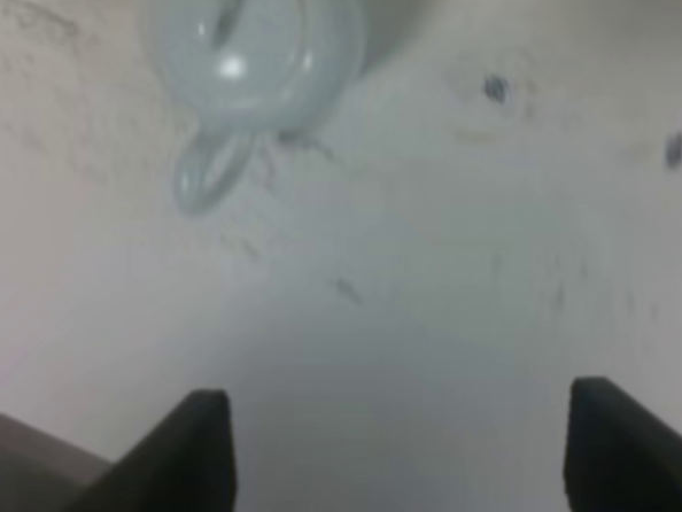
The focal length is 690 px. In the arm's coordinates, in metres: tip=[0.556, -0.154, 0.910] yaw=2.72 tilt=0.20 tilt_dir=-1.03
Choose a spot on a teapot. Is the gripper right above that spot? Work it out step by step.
Teapot: pixel (247, 36)
Where the gripper would land: (444, 205)
Gap right in the picture ≈ -0.055 m
Gap up in the picture ≈ 0.065 m
Picture right, in the arm's axes = (cos(yaw), sin(yaw)) = (cos(2.72), sin(2.72)) = (-0.912, 0.409)
Picture up, in the arm's axes = (-sin(yaw), cos(yaw)) = (-0.409, -0.912)
Move = gap right × picture right + gap up × picture up = -0.055 × (-0.912, 0.409) + 0.065 × (-0.409, -0.912) = (0.024, -0.082) m
New position = tip + move = (0.556, -0.154) + (0.024, -0.082) = (0.580, -0.236) m
Distance to move = √(0.024² + (-0.082)²) = 0.085 m
Lined up (within 0.02 m)? 0.085 ≥ 0.02, so no
